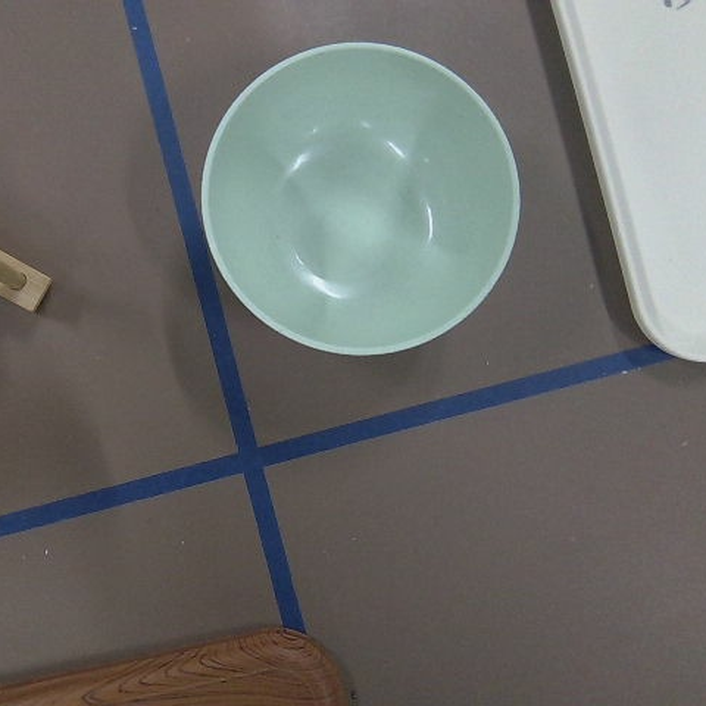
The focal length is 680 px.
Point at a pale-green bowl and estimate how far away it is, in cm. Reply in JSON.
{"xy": [361, 183], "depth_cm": 33.2}
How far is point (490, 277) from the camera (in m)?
0.29
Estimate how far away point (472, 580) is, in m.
0.33
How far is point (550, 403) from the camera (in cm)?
33.9
